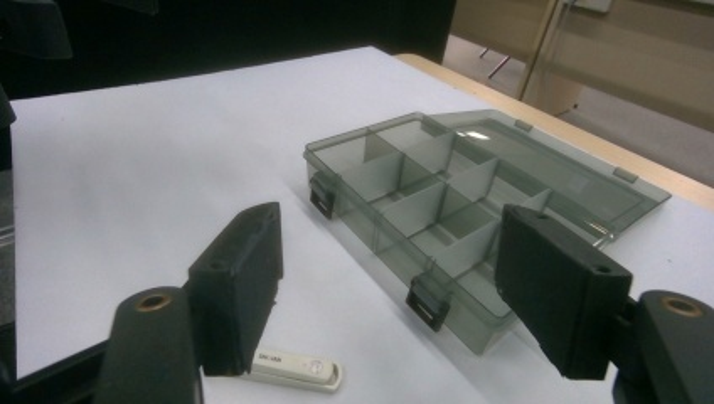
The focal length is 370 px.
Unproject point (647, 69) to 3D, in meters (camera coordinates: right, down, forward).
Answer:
(0.973, -0.442, 1.214)

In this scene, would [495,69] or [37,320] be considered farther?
[495,69]

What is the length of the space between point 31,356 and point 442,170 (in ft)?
1.039

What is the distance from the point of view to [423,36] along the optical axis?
1.455 m

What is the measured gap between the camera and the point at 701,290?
0.868ft

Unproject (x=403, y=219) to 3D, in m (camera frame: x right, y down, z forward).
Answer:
(0.033, 0.012, 0.259)

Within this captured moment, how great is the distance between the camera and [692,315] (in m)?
0.060

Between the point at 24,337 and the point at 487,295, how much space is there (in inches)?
10.79

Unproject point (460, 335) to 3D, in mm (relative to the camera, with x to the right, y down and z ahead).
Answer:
(60, 78, 211)

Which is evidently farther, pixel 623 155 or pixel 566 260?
pixel 623 155

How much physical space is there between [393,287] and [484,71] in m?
2.349

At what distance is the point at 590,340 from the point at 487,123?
15.19 inches

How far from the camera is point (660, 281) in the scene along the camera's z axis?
0.267m

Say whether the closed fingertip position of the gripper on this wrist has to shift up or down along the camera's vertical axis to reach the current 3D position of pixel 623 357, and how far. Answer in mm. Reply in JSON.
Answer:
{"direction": "down", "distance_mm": 21}

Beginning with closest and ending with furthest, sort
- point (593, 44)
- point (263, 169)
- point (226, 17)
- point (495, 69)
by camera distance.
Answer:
point (263, 169) < point (226, 17) < point (593, 44) < point (495, 69)

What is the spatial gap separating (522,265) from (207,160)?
317 mm

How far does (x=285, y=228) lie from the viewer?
28.0 centimetres

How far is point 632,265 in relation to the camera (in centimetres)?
27.8

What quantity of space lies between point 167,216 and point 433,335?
214 millimetres

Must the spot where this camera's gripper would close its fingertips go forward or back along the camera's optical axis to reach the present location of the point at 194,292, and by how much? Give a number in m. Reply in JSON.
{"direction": "back", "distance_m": 0.046}

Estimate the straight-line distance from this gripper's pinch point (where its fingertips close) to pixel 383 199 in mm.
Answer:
198

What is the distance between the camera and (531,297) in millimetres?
84

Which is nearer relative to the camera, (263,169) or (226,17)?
(263,169)

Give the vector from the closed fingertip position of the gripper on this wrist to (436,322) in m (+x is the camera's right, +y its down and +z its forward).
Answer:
(0.037, 0.062, 0.097)

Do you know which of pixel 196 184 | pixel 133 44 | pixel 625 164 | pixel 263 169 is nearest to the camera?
pixel 196 184

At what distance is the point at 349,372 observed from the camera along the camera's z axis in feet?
0.650

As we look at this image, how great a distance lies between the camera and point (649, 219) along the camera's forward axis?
322 millimetres
